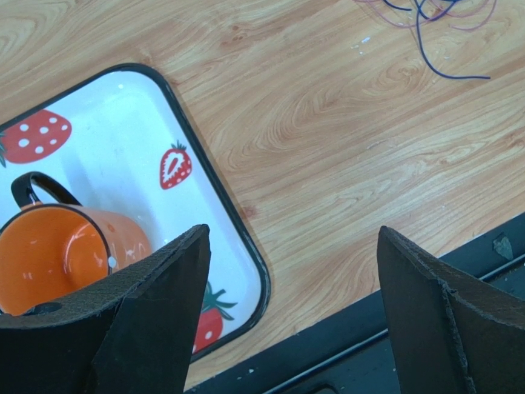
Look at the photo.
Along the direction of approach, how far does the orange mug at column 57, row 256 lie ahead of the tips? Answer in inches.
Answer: 3.4 in
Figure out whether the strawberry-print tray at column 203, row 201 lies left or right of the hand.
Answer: Left
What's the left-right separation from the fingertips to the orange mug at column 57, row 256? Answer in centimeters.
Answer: Left: 20.4 cm
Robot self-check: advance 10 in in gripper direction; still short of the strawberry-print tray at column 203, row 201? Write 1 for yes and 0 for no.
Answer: 0
